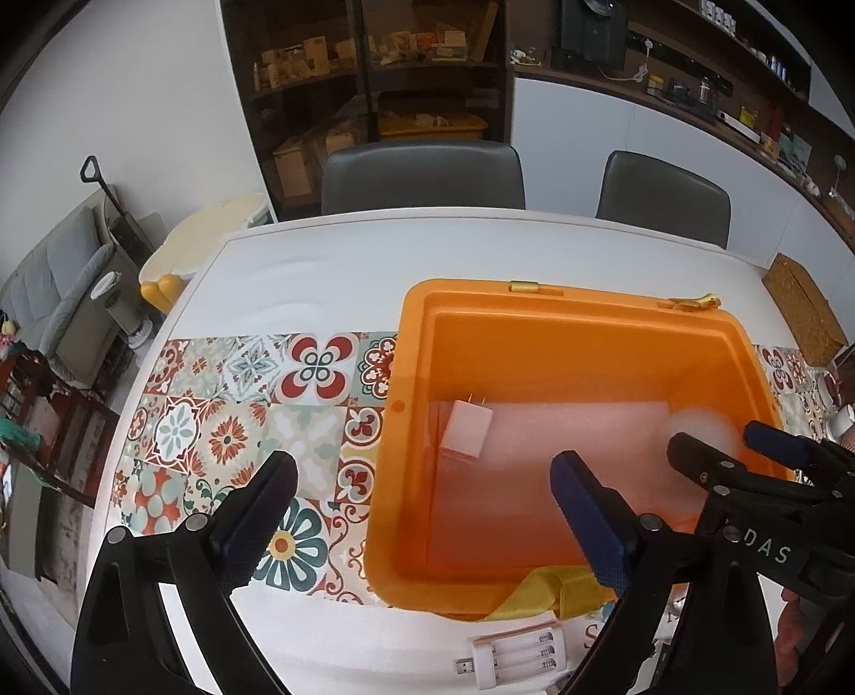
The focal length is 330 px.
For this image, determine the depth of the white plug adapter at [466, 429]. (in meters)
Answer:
Estimated at 0.274 m.
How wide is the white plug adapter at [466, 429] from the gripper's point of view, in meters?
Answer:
Roughly 0.036 m.
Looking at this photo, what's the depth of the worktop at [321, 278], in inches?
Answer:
Roughly 17.9 in from the viewpoint.
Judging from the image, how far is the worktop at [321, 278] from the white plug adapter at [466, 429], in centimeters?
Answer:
Around 31.5 cm, point to point.
